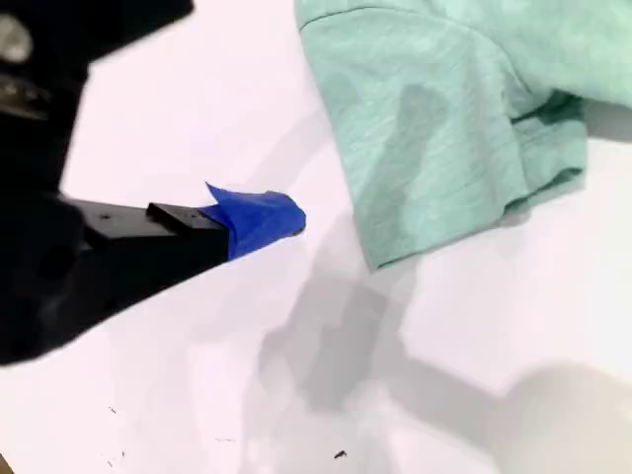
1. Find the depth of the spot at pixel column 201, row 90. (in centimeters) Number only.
20.1
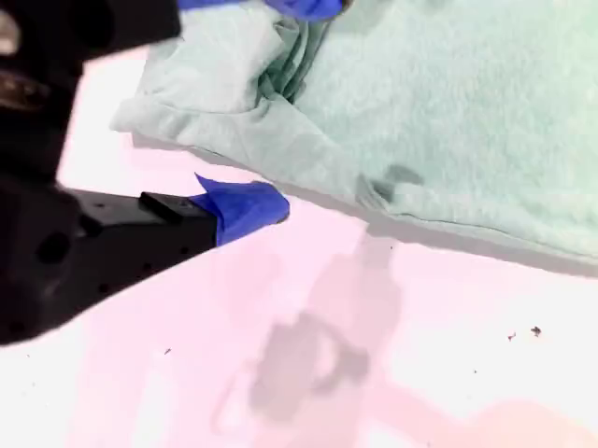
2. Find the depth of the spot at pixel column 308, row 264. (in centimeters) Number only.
17.4
